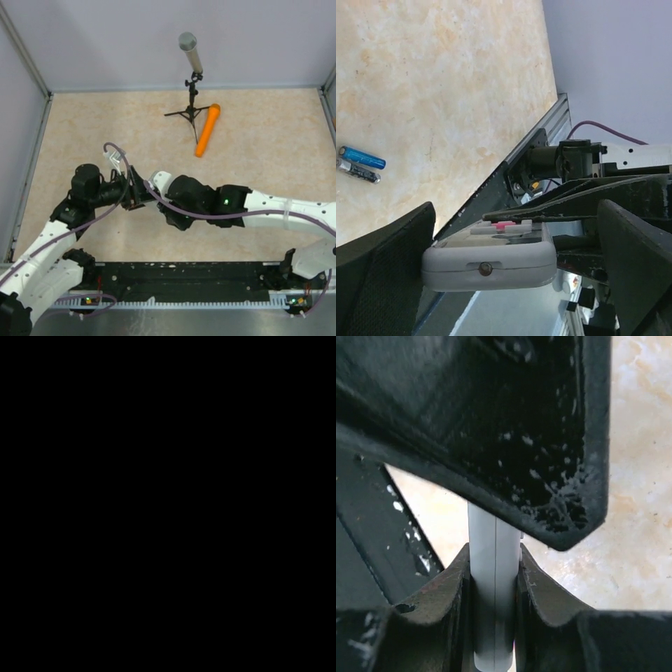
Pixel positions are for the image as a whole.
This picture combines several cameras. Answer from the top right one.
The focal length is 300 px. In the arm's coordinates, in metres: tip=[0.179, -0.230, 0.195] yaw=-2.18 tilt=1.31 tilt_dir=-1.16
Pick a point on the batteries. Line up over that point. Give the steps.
Batteries: pixel (360, 163)
Going straight down, the gripper lands at: (518, 207)
Error right in the picture ≈ 0.039 m, after correcting for the viewing angle (in raw pixels, the point is left of the landing spot)
Error up in the picture ≈ 0.035 m
Picture right, in the arm's axes = (cos(yaw), sin(yaw)) = (cos(-2.18), sin(-2.18)) = (-0.572, -0.820)
Picture up, in the arm's axes = (-sin(yaw), cos(yaw)) = (0.820, -0.572)
Move = error right · picture right + error up · picture up = 0.039 · (-0.572, -0.820) + 0.035 · (0.820, -0.572) = (0.006, -0.052) m
Target = tip + move = (0.179, -0.230) + (0.006, -0.052) = (0.185, -0.282) m
Distance to move = √(0.006² + (-0.052)²) = 0.052 m
Lined up before the move (within 0.02 m)? 0.052 ≥ 0.02, so no
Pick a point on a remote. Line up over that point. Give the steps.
Remote: pixel (489, 255)
Going straight down, the gripper lands at: (518, 207)
Error right in the picture ≈ -0.034 m
Error up in the picture ≈ -0.018 m
Picture right, in the arm's axes = (cos(yaw), sin(yaw)) = (cos(-2.18), sin(-2.18)) = (-0.572, -0.820)
Picture up, in the arm's axes = (-sin(yaw), cos(yaw)) = (0.820, -0.572)
Move = error right · picture right + error up · picture up = -0.034 · (-0.572, -0.820) + (-0.018) · (0.820, -0.572) = (0.005, 0.038) m
Target = tip + move = (0.179, -0.230) + (0.005, 0.038) = (0.184, -0.192) m
Distance to move = √(0.005² + 0.038²) = 0.038 m
Lined up before the move (within 0.02 m)? 0.038 ≥ 0.02, so no
